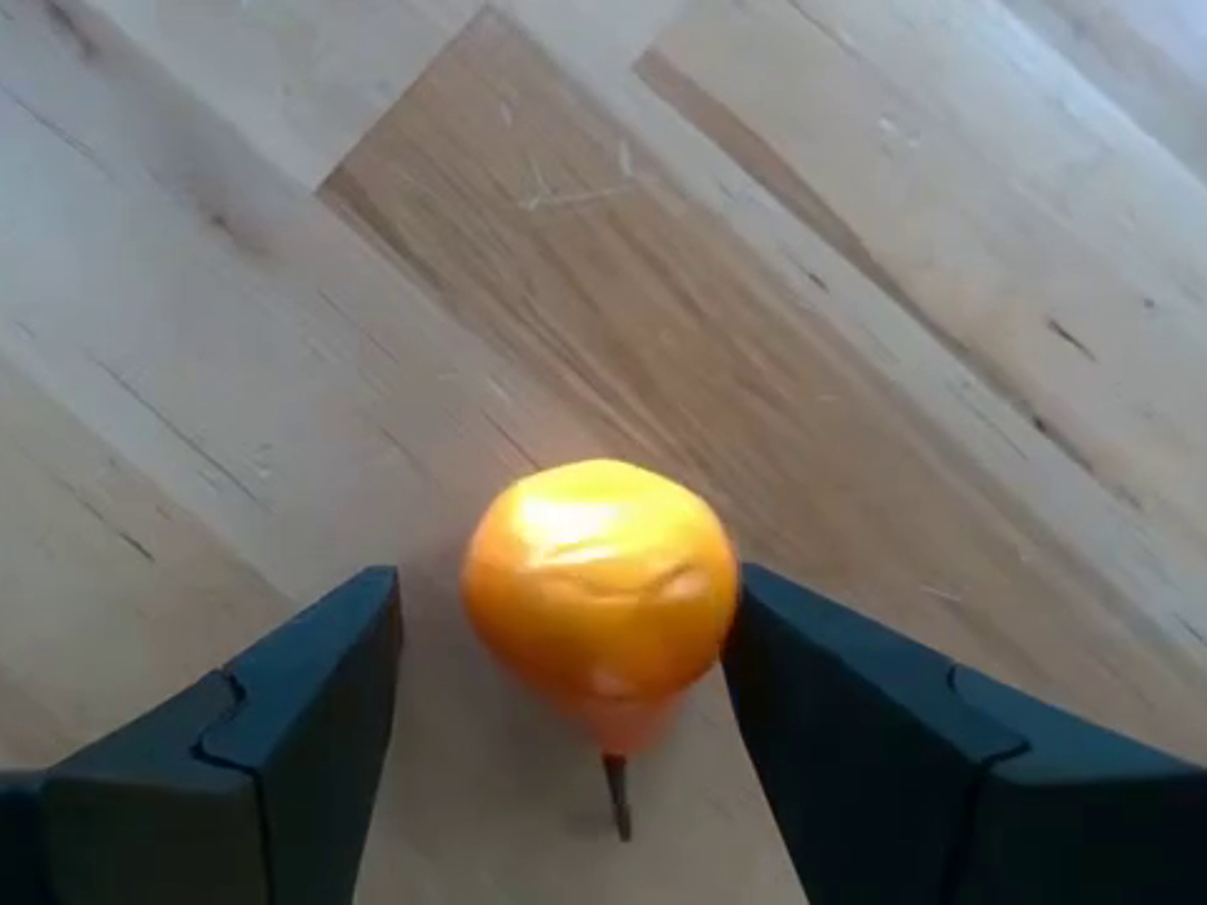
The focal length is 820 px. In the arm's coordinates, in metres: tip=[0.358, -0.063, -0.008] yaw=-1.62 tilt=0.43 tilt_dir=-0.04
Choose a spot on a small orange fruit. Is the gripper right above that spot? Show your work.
Small orange fruit: pixel (602, 584)
Spot straight below the gripper: (572, 588)
Error right in the picture ≈ 0.001 m
Error up in the picture ≈ 0.003 m
Picture right, in the arm's axes = (cos(yaw), sin(yaw)) = (cos(-1.62), sin(-1.62)) = (-0.049, -0.999)
Picture up, in the arm's axes = (-sin(yaw), cos(yaw)) = (0.999, -0.049)
Move = error right × picture right + error up × picture up = 0.001 × (-0.049, -0.999) + 0.003 × (0.999, -0.049) = (0.003, -0.001) m
New position = tip + move = (0.358, -0.063) + (0.003, -0.001) = (0.361, -0.064) m
Length of the move = √(0.003² + (-0.001)²) = 0.003 m
Lined up (within 0.02 m)? 0.003 < 0.02, so yes
